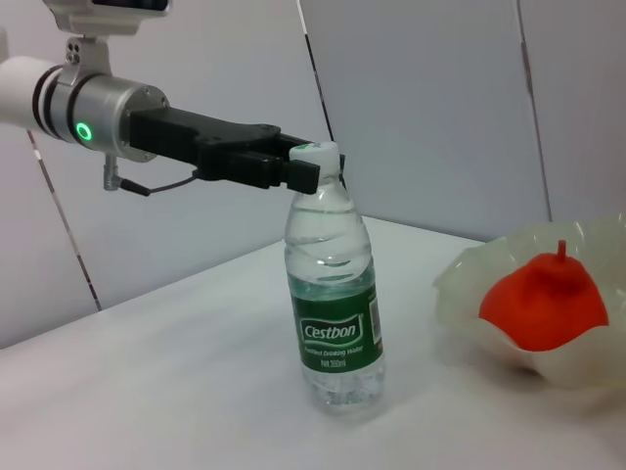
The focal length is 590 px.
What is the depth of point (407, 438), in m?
0.390
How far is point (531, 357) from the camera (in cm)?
36.4
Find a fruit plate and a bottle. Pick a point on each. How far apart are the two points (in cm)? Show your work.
Fruit plate: at (592, 361), depth ~ 36.0 cm
Bottle: at (329, 261), depth ~ 38.7 cm
Gap across the image ~ 16.9 cm
Depth gap = 38.7 - 36.0 = 2.7 cm
Total distance = sqrt(gap across the image**2 + depth gap**2) = sqrt(16.9**2 + 2.7**2) = 17.1 cm
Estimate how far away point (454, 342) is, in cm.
48.9
